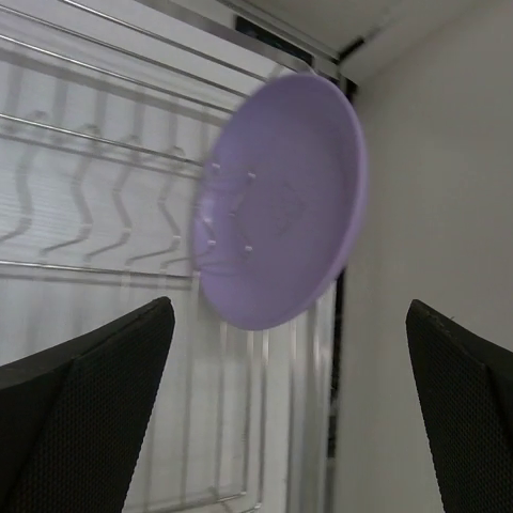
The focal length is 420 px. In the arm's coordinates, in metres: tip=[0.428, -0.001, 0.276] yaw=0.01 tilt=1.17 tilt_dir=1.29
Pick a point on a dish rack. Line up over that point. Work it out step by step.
Dish rack: at (97, 109)
Going straight down, the gripper lands at: (130, 327)
Gap right in the image ≈ -0.046 m
Gap up in the image ≈ 0.185 m
Image right, in the arm's axes = (cos(yaw), sin(yaw)) = (cos(0.01), sin(0.01)) = (1.000, 0.010)
Image up, in the arm's axes = (-sin(yaw), cos(yaw)) = (-0.010, 1.000)
Move = gap right * image right + gap up * image up = -0.046 * (1.000, 0.010) + 0.185 * (-0.010, 1.000) = (-0.048, 0.185) m
Target = tip + move = (0.428, -0.001) + (-0.048, 0.185) = (0.380, 0.184) m
Distance to move = sqrt((-0.048)^2 + 0.185^2) = 0.191 m
Lined up to begin with (within 0.02 m)? 0.191 >= 0.02, so no
